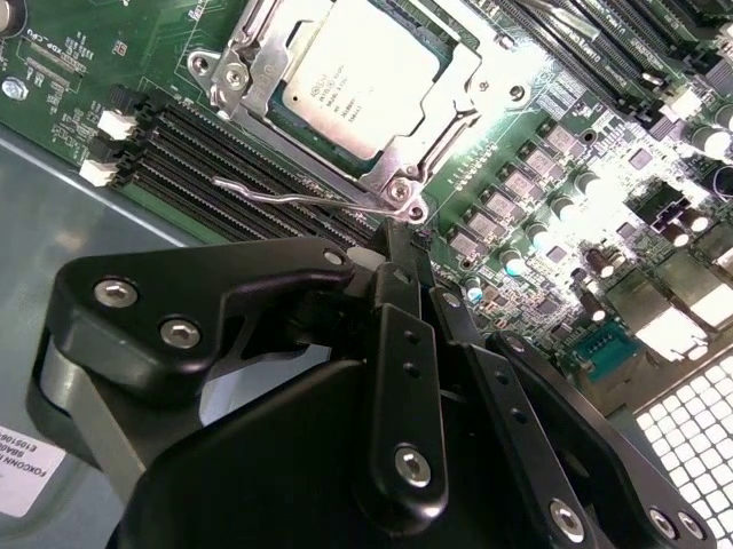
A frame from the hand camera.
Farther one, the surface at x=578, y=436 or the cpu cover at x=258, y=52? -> cpu cover at x=258, y=52
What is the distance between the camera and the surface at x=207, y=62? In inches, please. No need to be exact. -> 6
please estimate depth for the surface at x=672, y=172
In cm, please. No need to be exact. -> 17
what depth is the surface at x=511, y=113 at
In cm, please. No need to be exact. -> 16
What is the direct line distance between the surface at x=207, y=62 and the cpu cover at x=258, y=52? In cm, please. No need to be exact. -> 2
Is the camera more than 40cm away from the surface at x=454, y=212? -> No
